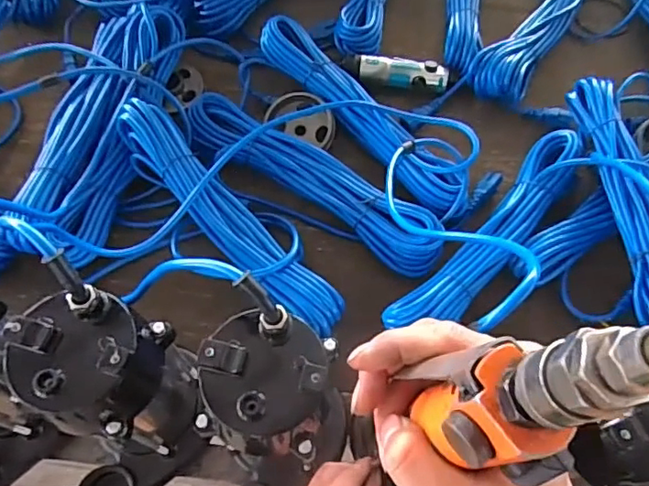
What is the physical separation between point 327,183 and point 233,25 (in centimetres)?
31.6

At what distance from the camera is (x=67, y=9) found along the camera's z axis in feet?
2.665

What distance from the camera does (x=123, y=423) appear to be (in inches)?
15.97

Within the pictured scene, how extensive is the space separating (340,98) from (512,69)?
0.238m

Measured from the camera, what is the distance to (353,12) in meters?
0.794

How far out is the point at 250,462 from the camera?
545 millimetres

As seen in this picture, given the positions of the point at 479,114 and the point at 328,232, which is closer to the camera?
the point at 328,232

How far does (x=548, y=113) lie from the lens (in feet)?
2.466

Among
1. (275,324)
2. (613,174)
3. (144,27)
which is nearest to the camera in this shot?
(275,324)

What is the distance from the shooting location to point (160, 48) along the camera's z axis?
713mm

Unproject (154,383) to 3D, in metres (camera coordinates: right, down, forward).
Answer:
(-0.127, 0.105, 0.428)

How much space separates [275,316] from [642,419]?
0.240 meters

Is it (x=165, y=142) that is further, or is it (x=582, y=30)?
(x=582, y=30)

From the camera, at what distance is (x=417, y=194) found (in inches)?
26.32

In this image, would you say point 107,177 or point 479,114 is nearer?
point 107,177

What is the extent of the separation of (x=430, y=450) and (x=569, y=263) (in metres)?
0.482

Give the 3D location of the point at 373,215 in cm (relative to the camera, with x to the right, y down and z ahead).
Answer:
(5.7, -3.2, 64.7)

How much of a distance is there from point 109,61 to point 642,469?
704mm

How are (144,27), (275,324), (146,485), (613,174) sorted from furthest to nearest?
(144,27), (613,174), (146,485), (275,324)

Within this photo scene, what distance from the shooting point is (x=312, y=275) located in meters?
0.609

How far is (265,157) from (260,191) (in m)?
0.064

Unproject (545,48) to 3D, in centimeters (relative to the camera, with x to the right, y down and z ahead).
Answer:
(31.3, -27.6, 77.1)

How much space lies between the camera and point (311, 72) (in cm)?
72.5
